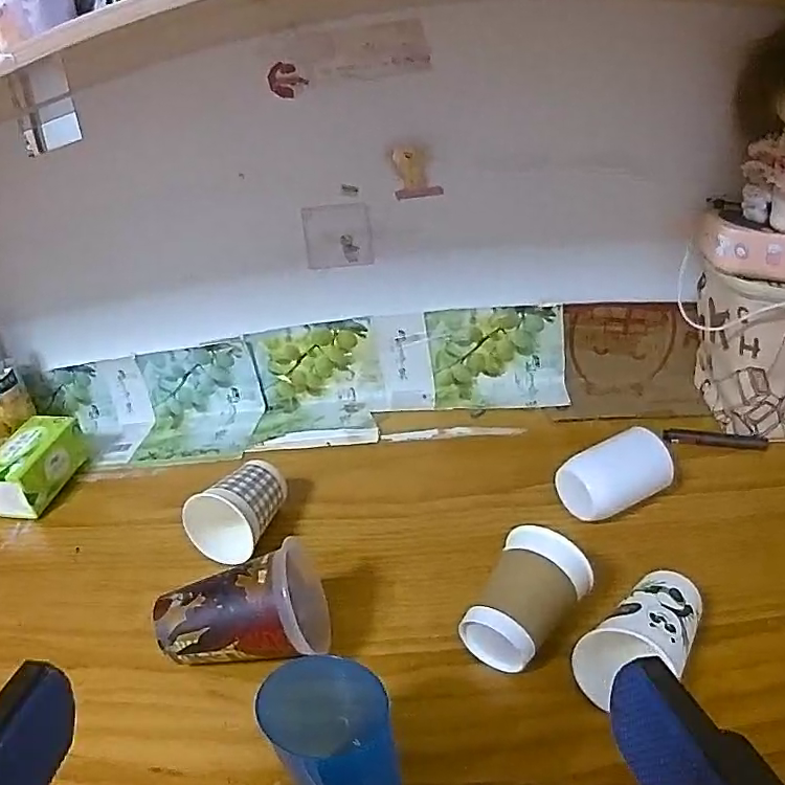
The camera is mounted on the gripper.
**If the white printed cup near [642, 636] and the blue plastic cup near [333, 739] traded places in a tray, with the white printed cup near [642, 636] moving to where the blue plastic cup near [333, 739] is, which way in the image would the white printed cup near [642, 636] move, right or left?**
left

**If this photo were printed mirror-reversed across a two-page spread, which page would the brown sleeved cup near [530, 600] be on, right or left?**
left

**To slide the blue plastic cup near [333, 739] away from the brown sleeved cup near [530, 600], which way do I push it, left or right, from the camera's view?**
left

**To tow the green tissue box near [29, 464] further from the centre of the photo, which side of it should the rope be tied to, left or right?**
left

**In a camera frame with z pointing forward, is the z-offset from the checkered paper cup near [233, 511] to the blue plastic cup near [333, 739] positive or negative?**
negative

